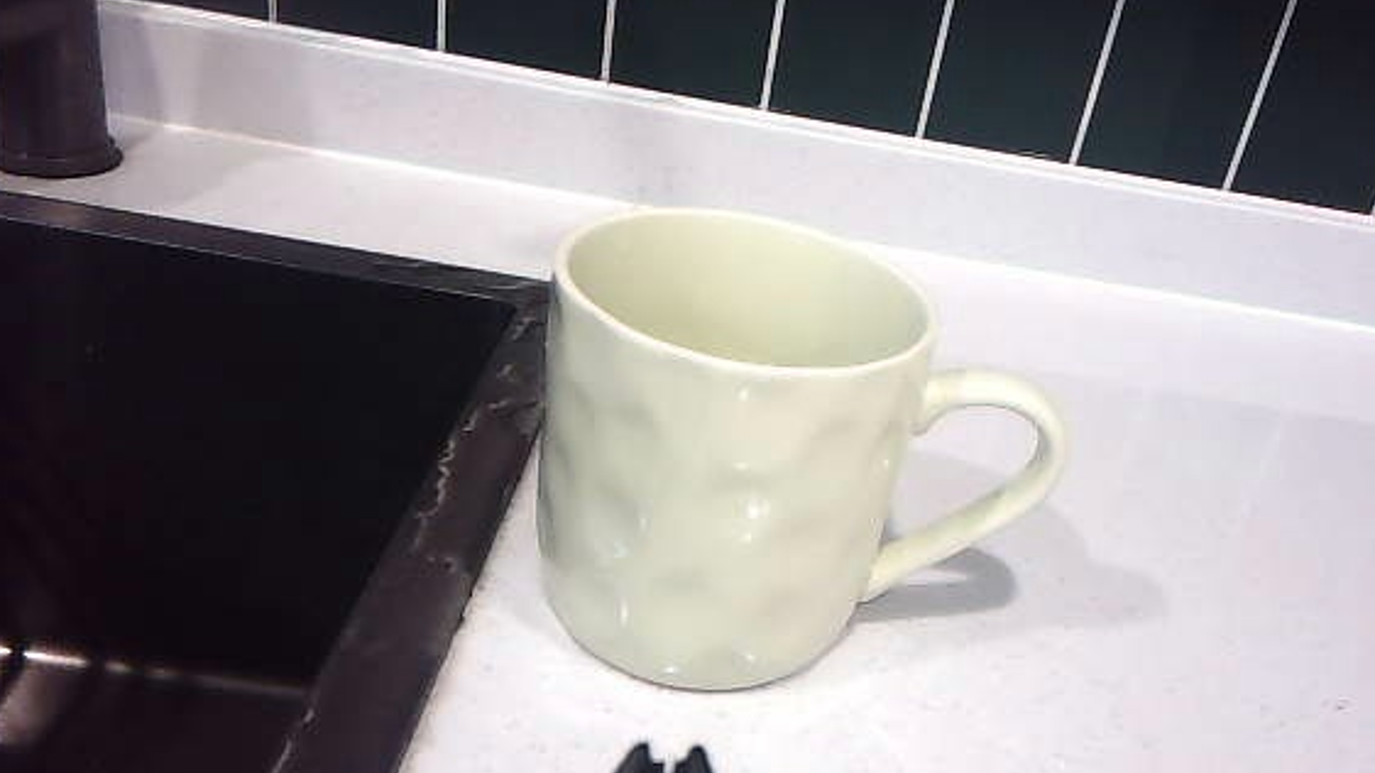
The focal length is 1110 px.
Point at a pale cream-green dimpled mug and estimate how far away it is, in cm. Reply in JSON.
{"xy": [732, 448], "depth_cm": 23.1}
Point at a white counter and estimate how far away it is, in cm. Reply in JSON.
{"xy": [1209, 681], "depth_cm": 30.5}
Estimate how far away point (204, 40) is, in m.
0.516
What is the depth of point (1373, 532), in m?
0.395
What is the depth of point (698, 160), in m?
0.538
